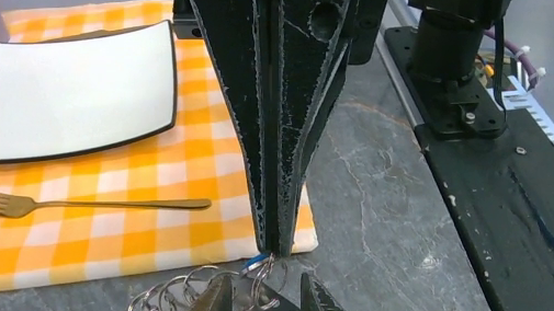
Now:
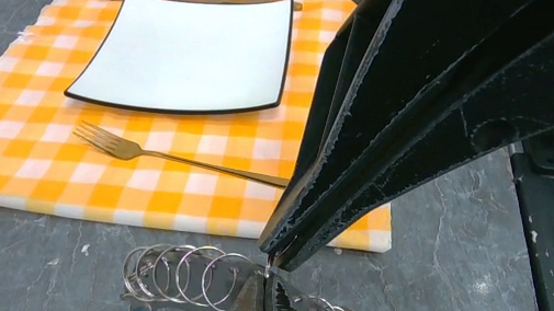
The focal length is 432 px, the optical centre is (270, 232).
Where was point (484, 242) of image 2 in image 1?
[408, 217]
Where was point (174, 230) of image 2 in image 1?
[87, 280]
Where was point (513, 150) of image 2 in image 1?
[415, 122]
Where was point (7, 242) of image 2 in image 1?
out of view
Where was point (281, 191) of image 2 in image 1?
[195, 211]
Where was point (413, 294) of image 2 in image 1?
[351, 285]
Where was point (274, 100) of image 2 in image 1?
[169, 121]
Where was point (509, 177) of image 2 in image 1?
[417, 149]
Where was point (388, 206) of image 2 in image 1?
[308, 204]
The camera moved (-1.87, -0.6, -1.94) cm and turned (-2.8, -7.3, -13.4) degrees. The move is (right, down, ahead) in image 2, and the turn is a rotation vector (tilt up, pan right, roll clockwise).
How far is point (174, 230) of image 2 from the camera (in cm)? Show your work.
Same point in image 1: (87, 280)
Lens distortion: small
With the camera's turn undone = (87, 280) rotated by (2.8, 7.3, 13.4) degrees = (145, 222)
Disparity in x = 145 - 174 = -29 px
Pixels from centre = 145 - 270 = -125 px
Depth = (focal length × move right - pixels from centre × move ahead) / disparity = (432 × (-1.87) - (-125) × (-1.94)) / (-29) = (-807.84 - 242.5) / (-29) = -1050.34 / (-29) = 36.2 cm
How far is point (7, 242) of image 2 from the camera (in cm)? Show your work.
Same point in image 1: out of view, so can't triangulate
Estimated depth ≈ 34.8 cm
